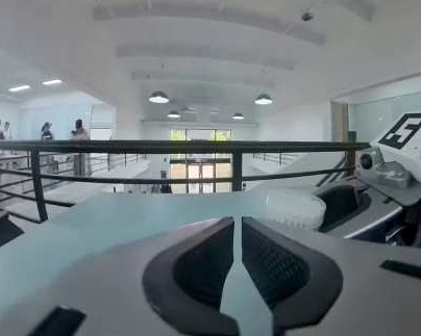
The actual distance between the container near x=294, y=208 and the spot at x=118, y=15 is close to 4.6 meters.
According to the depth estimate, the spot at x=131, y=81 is 5.1 meters from the camera.
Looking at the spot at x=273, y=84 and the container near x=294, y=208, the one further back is the spot at x=273, y=84.
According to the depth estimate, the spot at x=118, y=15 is 2.3 meters from the camera.
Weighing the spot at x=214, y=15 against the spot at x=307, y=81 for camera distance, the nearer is the spot at x=214, y=15.
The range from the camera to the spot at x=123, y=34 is 3.0 meters.
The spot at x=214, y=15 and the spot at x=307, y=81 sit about 3.5 meters from each other.
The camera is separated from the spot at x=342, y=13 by 1.6 meters.
